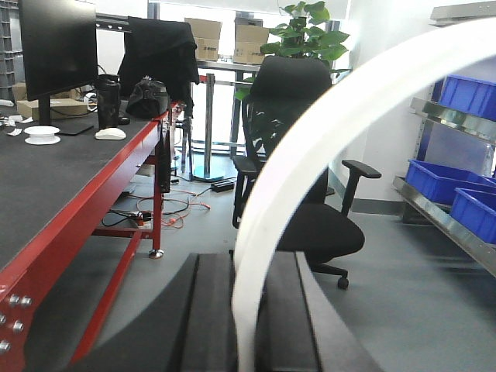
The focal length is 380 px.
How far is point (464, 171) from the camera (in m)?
2.38
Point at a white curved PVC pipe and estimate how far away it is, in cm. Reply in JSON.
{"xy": [405, 69], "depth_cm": 7.9}
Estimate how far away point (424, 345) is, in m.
1.59
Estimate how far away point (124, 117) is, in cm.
163.4
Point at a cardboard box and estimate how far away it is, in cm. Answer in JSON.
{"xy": [205, 30], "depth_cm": 276.2}
